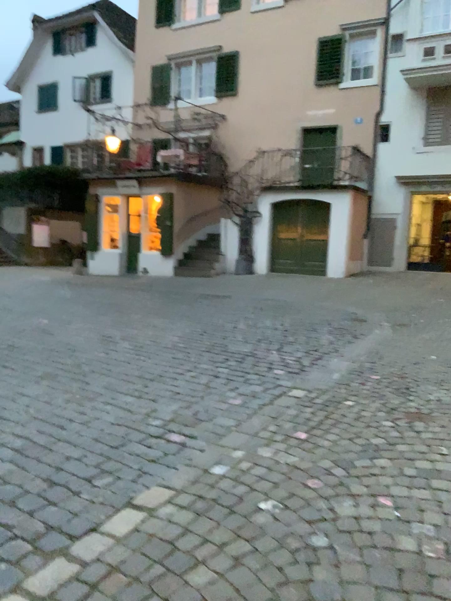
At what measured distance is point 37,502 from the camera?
2.30 meters

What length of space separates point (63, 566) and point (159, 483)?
0.65 metres

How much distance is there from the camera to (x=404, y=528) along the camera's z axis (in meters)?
2.06

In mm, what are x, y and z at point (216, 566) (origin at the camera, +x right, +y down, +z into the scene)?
(-32, 1020, 1870)

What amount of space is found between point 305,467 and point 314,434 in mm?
453

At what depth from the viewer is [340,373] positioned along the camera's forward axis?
14.4ft

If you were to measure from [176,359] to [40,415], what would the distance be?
5.47ft

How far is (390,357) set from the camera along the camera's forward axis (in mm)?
4941

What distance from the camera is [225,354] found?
16.4 feet

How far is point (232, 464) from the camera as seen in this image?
8.71 ft

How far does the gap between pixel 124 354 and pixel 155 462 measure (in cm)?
230

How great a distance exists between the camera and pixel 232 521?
2.14m

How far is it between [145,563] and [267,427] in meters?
1.42

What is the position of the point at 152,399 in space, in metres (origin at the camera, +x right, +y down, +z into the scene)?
(-0.54, 0.78, 3.72)

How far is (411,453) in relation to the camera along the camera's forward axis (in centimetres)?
276

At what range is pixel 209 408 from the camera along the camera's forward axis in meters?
3.53

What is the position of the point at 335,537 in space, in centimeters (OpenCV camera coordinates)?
(45, 98, 201)
